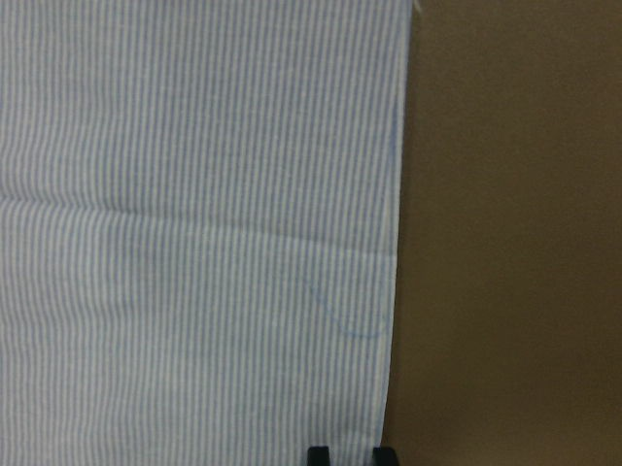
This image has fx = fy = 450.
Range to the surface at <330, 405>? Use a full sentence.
Relative to the camera, the surface at <330, 405> sits at a depth of 16 centimeters.
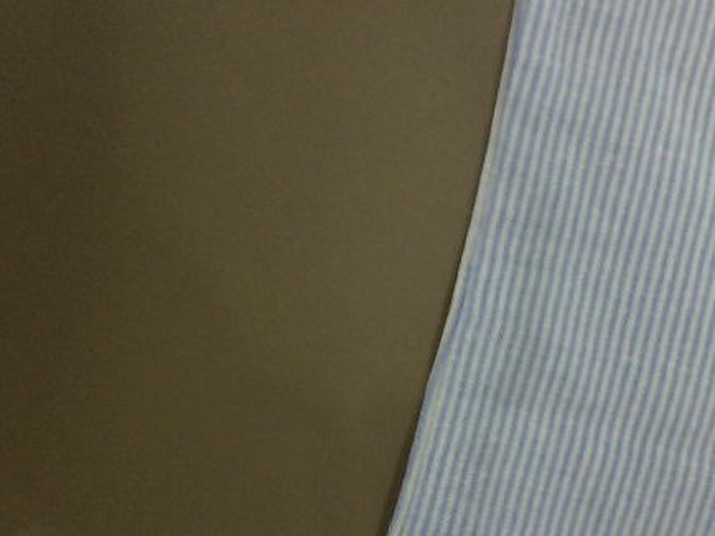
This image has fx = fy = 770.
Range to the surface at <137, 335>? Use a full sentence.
Relative to the camera, the surface at <137, 335> sits at a depth of 16 centimeters.
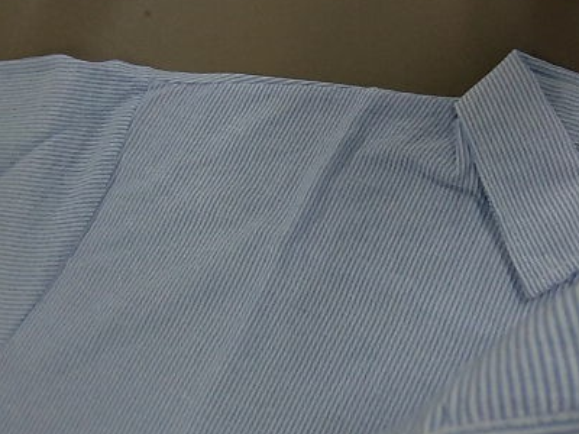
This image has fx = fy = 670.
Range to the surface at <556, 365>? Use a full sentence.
Relative to the camera, the surface at <556, 365> sits at a depth of 18 centimeters.
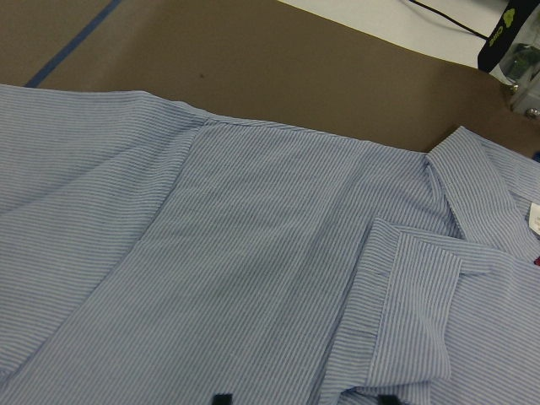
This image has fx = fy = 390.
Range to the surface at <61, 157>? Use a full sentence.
Relative to the camera, the surface at <61, 157> sits at a depth of 29 centimeters.
